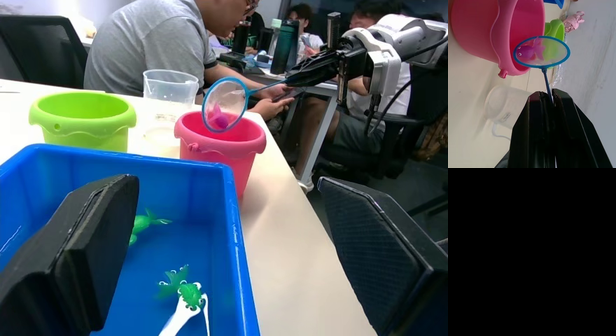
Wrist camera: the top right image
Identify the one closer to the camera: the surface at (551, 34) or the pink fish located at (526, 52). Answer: pink fish located at (526, 52)
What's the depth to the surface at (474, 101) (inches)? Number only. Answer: 10.7
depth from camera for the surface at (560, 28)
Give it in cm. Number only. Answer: 32.8
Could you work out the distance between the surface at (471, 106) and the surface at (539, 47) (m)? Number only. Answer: 0.180
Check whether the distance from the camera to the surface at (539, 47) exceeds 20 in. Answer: No.
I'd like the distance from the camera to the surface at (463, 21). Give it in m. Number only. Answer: 0.156
